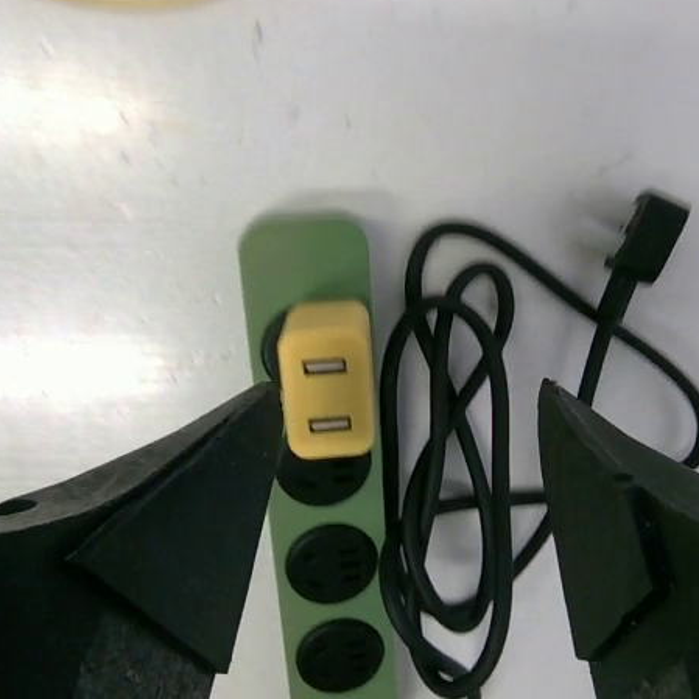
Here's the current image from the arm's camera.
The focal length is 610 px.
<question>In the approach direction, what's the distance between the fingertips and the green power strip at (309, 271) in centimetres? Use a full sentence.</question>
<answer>The remaining forward travel before the fingers are even with the green power strip at (309, 271) is 7 cm.</answer>
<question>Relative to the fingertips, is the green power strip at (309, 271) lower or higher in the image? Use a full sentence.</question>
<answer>In the image, the green power strip at (309, 271) appears higher than the fingertips.</answer>
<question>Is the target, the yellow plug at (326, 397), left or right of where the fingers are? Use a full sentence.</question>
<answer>With the gripper as reference, the yellow plug at (326, 397) sits to the left.</answer>
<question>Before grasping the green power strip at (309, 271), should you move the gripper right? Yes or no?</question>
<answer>no</answer>
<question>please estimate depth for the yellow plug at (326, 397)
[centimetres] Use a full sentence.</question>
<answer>The yellow plug at (326, 397) is at a depth of 18 cm.</answer>
